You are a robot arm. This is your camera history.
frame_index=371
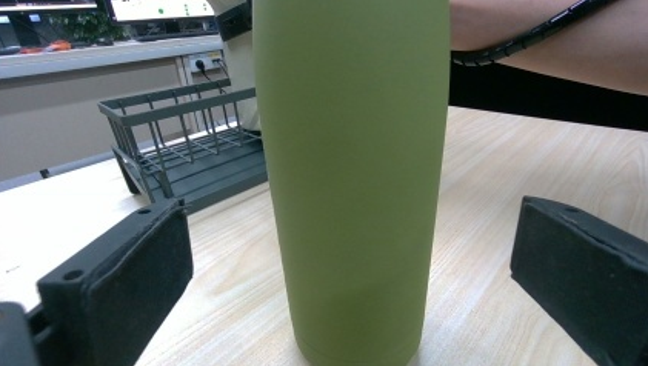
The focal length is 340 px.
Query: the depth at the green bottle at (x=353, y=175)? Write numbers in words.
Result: Four inches.
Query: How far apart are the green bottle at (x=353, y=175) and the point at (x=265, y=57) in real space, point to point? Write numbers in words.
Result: Two inches.
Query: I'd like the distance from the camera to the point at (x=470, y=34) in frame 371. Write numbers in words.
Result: Ten inches.
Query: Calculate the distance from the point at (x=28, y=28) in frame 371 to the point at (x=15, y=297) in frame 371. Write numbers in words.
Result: Seventy-five inches.
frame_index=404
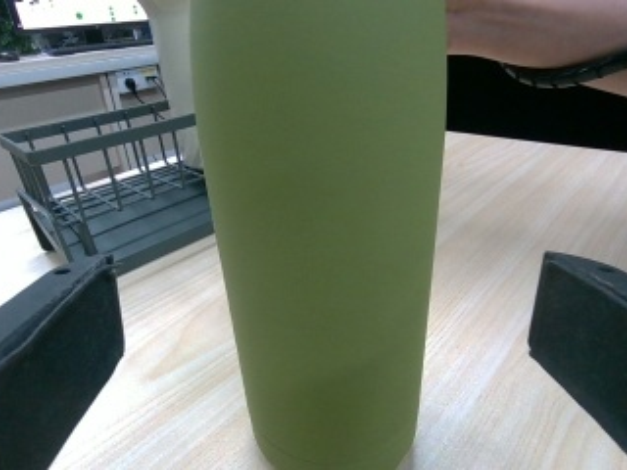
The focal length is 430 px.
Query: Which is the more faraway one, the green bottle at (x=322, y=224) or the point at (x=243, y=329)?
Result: The point at (x=243, y=329).
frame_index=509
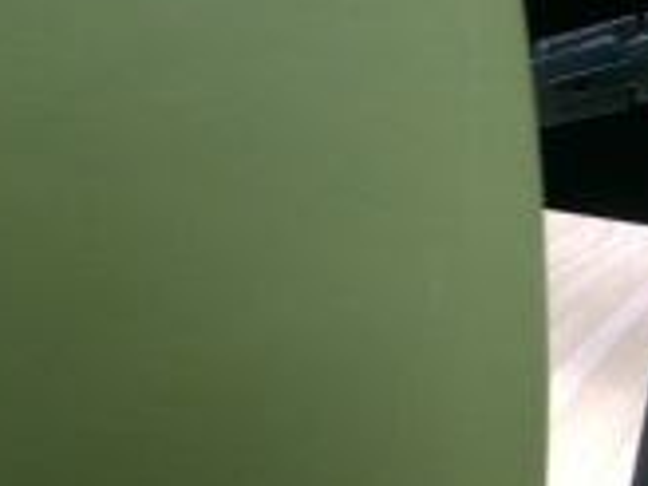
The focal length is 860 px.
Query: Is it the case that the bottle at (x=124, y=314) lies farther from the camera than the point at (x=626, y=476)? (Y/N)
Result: N.
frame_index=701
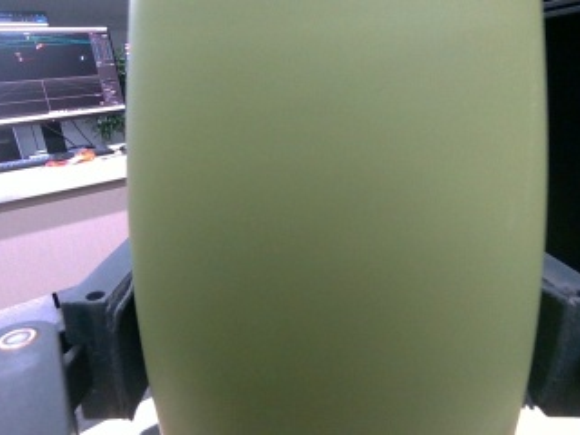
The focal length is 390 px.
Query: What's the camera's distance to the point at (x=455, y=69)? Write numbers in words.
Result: Two inches.
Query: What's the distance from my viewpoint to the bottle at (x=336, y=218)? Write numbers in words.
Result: Two inches.
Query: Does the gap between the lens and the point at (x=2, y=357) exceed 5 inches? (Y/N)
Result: N.
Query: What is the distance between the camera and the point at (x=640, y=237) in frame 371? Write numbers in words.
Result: Ten inches.
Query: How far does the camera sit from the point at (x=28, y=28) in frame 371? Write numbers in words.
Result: Sixty inches.
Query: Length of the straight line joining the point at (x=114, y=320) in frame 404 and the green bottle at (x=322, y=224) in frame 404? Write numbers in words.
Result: Two inches.
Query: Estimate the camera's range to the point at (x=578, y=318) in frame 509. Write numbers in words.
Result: Seventeen inches.
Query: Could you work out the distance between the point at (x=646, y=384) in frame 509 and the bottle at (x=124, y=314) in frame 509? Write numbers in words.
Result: Fourteen inches.
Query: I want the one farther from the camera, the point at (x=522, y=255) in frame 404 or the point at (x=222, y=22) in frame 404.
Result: The point at (x=522, y=255) in frame 404.
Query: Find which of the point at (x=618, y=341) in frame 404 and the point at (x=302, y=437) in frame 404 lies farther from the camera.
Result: The point at (x=302, y=437) in frame 404.
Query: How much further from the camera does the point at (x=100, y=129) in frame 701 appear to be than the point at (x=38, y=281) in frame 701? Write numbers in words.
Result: Eighty-five inches.
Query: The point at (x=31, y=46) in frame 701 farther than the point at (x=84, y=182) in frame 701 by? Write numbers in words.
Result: Nine inches.
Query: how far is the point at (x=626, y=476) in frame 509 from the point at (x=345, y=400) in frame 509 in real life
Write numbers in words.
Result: Twelve inches.
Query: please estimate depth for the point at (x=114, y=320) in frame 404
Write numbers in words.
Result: Three inches.
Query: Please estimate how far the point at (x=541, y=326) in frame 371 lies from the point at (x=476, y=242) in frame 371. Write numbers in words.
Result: Three inches.
